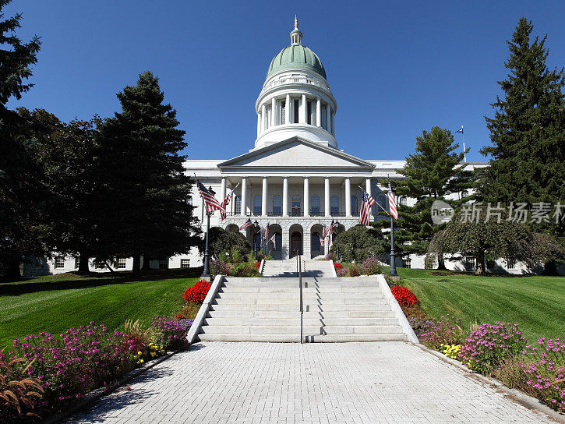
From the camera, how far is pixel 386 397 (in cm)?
527

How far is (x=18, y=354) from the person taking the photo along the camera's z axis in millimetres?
5515

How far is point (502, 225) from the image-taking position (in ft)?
69.6

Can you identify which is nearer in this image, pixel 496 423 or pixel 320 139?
pixel 496 423

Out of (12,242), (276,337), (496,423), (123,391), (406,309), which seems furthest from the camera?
(12,242)

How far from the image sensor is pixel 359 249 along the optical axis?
24680 millimetres

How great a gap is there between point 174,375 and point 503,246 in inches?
838

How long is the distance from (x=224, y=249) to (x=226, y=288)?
9325 mm

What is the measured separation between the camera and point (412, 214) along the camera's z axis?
29.6m

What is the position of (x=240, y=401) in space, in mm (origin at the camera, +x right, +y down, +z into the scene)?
(-647, 2937, 5155)

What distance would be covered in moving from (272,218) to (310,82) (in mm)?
26799

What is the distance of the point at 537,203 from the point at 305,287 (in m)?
21.7

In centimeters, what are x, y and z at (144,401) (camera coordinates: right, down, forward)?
(-215, 296, 524)

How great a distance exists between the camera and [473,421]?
4.42 metres

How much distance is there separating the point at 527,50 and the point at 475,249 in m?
19.2

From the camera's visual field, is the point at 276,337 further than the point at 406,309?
No

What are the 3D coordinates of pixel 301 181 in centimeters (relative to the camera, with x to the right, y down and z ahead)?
(242, -393, 4226)

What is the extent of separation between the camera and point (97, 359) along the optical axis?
19.7 feet

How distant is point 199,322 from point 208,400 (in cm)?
544

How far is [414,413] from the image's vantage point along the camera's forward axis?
465 centimetres

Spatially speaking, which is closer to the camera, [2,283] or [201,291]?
[201,291]

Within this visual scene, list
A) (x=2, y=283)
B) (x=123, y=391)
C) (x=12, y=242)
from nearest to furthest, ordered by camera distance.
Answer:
(x=123, y=391)
(x=12, y=242)
(x=2, y=283)

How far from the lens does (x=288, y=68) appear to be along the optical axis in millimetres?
54052
